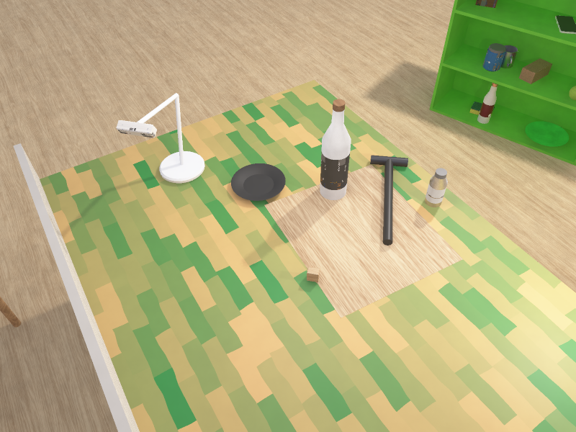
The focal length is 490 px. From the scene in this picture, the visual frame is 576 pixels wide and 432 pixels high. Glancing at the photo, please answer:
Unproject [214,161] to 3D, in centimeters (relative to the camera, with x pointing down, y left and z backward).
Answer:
(-16.8, 22.8, -150.8)

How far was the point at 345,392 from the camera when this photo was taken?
1005mm

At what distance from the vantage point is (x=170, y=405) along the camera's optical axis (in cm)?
99.5

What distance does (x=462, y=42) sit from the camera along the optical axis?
8.536 ft

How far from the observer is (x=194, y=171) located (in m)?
1.45

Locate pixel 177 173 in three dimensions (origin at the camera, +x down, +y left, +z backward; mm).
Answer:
(-125, 328, -1446)

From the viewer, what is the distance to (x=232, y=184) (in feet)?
4.63

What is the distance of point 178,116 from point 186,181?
0.19 m

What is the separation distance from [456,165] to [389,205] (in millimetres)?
1221

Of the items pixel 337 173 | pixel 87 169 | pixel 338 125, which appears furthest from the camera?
pixel 87 169

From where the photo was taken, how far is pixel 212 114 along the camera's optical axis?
2730 mm

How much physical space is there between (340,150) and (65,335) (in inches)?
49.75

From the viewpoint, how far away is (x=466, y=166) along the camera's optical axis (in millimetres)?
2391

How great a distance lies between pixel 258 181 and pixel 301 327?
1.624 ft

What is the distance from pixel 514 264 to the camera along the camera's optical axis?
47.98 inches

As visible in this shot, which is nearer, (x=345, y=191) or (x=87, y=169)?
(x=345, y=191)

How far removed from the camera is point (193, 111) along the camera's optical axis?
2.75m

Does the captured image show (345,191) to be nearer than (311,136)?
Yes

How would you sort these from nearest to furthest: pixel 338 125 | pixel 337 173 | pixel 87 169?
1. pixel 338 125
2. pixel 337 173
3. pixel 87 169

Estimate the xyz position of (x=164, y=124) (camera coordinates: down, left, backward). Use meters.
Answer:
(-0.504, 0.678, -2.674)

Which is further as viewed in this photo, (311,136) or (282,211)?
(311,136)

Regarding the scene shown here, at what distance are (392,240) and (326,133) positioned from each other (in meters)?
0.32

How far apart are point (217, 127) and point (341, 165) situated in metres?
0.53
